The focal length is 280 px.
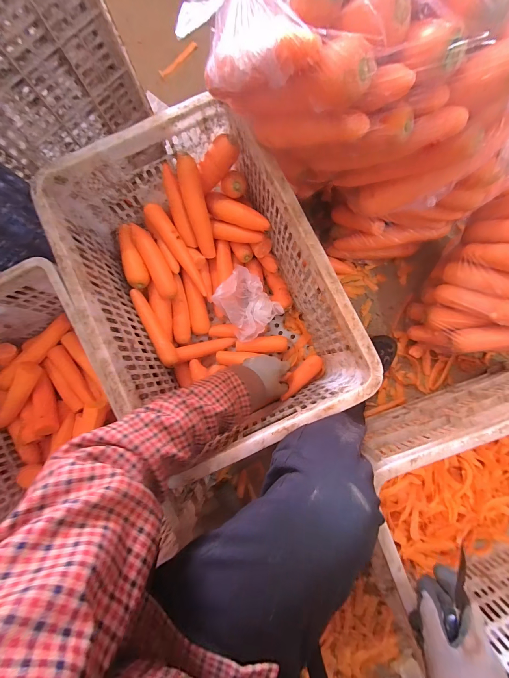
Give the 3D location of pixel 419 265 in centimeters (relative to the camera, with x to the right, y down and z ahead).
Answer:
(39.8, -17.8, 66.5)

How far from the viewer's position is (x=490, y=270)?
0.501 metres

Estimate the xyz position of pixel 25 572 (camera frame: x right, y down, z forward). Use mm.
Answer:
(-140, 143, 168)

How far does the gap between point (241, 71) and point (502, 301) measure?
551mm

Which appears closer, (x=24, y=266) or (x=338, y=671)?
(x=24, y=266)

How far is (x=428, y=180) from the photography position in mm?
374

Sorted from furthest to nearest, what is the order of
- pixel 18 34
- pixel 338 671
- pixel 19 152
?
pixel 338 671
pixel 19 152
pixel 18 34

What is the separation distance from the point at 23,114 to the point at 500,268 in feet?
2.755

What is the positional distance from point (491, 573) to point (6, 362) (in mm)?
1054

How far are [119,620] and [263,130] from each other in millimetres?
536

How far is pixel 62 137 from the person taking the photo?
50.1cm

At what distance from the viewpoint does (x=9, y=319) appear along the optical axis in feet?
1.666

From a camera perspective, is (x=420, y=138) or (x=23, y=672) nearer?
(x=23, y=672)

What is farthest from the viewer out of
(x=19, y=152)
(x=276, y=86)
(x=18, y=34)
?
(x=19, y=152)

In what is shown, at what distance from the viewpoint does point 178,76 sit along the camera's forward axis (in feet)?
2.363

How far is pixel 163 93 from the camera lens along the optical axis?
711 mm

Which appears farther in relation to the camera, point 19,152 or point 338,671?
point 338,671

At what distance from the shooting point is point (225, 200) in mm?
544

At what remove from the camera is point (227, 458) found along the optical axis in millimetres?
380

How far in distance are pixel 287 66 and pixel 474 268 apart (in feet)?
1.540

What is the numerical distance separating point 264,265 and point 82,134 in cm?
42.5

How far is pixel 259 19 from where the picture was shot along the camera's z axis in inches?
10.89

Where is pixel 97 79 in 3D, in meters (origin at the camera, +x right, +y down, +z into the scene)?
(-0.276, -0.455, 0.484)
